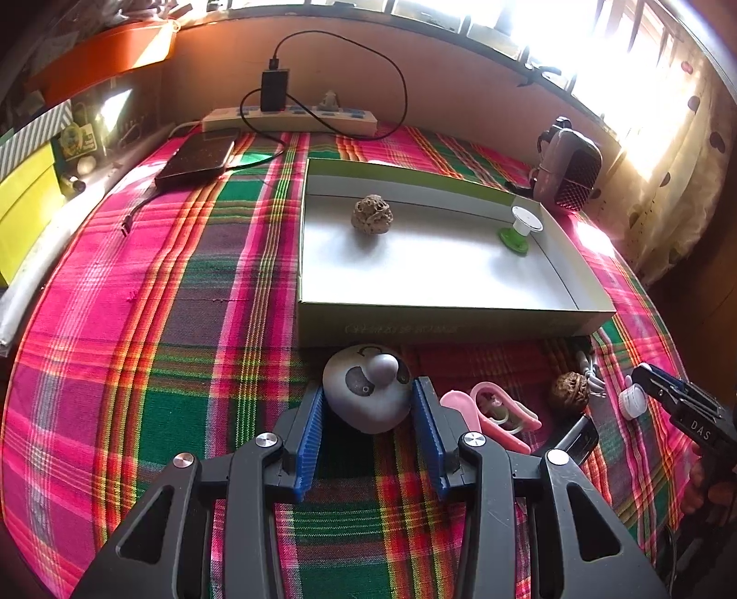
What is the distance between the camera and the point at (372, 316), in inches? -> 4.9 inches
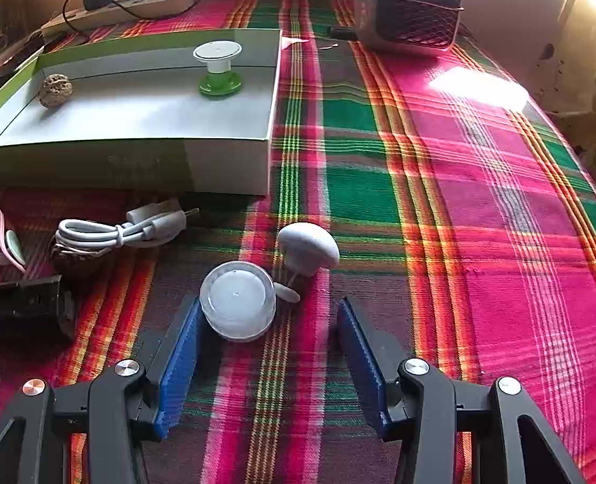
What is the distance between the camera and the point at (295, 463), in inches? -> 3.8 inches
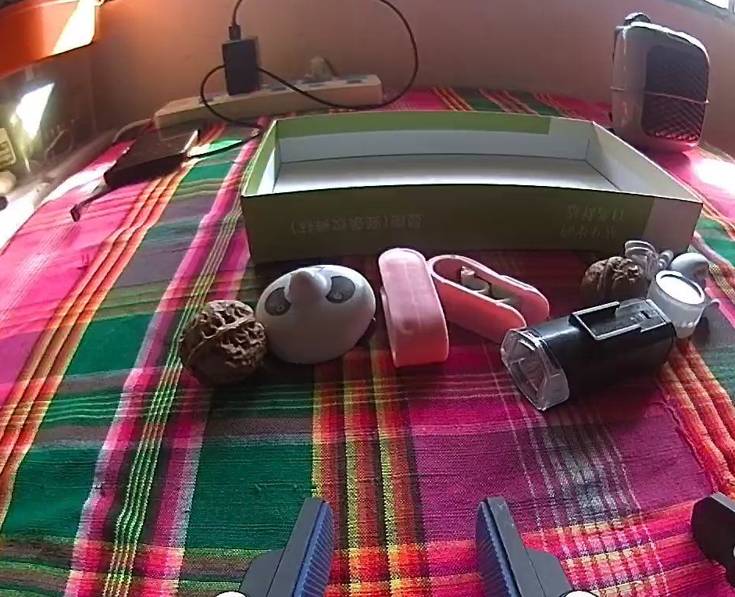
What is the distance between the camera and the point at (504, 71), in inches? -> 23.8 inches
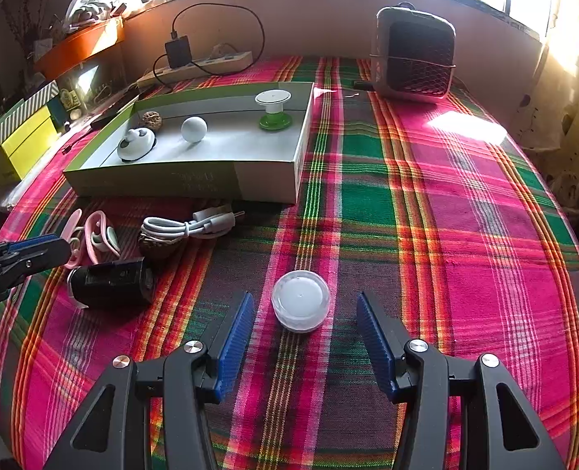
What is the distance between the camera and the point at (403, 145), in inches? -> 8.4 inches
